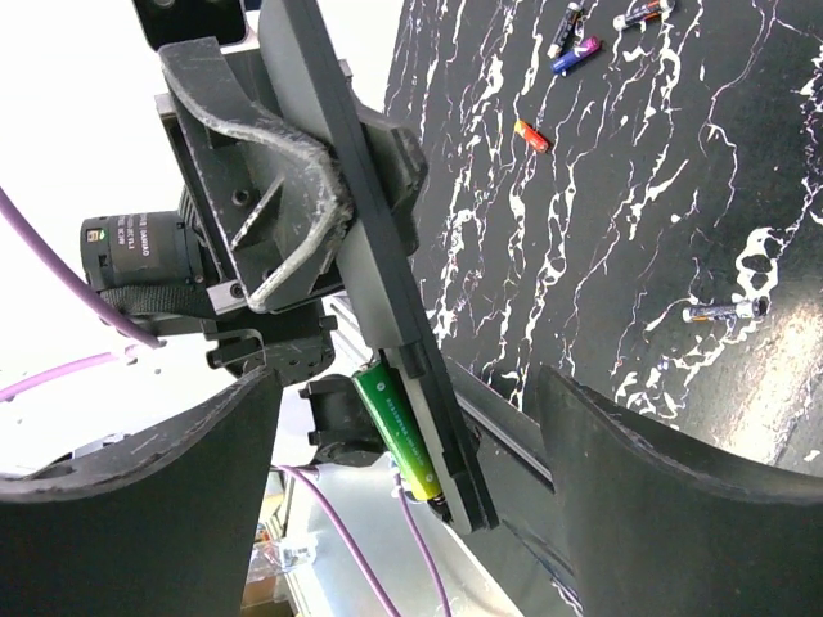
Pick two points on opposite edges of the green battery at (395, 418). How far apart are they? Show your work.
Physical span ≈ 4.4 cm
Edges: (369, 366), (436, 500)
Span in pixels = √((436 - 369)² + (500 - 366)²) = 150 px
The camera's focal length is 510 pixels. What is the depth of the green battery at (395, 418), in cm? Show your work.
Depth = focal length · physical span / span in pixels = 510 · 4.4 / 150 = 15.0 cm
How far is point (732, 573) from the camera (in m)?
0.061
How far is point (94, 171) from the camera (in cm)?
59.4
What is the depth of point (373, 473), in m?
0.687
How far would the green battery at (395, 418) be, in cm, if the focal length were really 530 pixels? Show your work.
Depth = focal length · physical span / span in pixels = 530 · 4.4 / 150 = 15.5 cm
